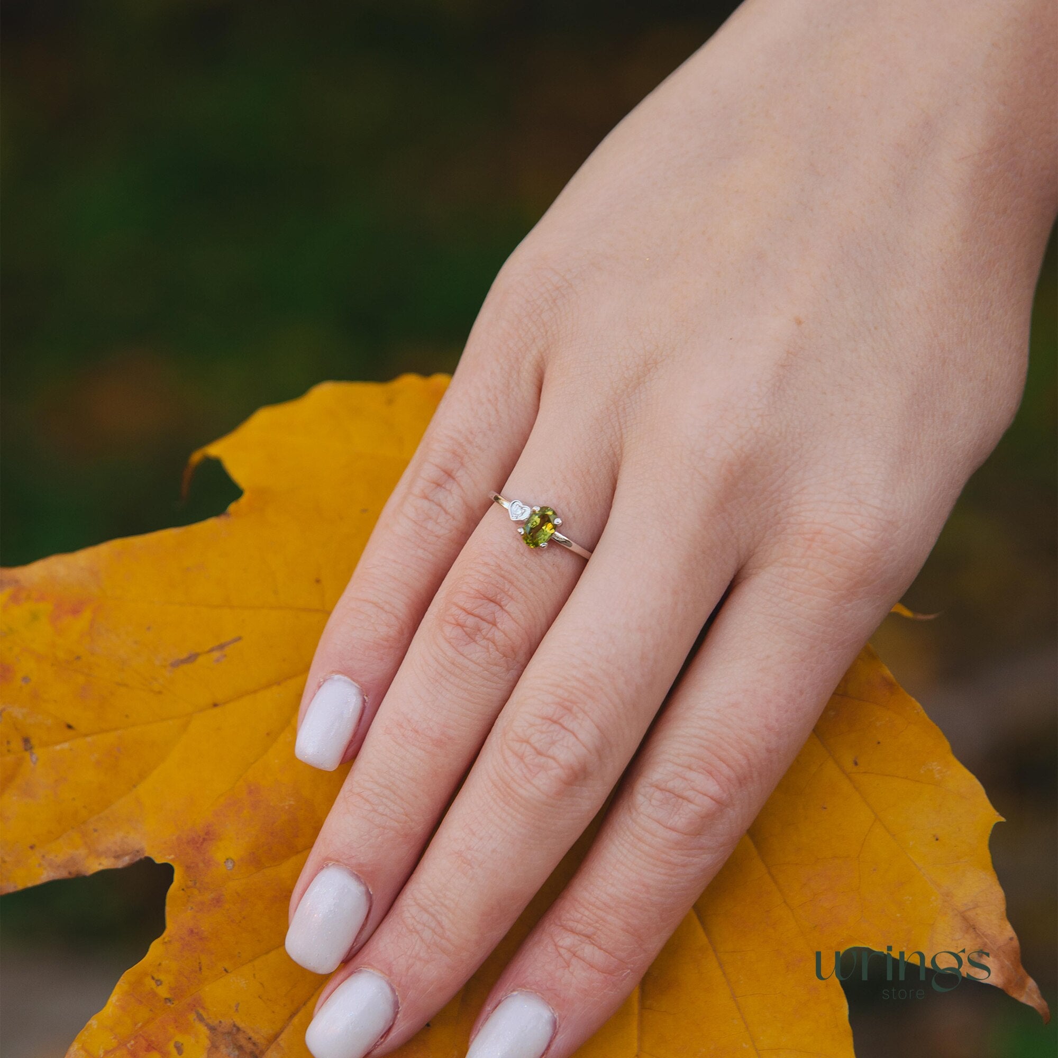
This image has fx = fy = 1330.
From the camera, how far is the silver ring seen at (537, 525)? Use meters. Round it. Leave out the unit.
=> 0.20
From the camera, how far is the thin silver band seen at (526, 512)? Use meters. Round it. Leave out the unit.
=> 0.20
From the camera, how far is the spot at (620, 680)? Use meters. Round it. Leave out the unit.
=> 0.19
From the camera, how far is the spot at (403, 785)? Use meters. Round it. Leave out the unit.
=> 0.20
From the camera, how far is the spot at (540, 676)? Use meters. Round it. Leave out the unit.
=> 0.19
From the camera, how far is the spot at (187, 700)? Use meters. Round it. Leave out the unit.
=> 0.20
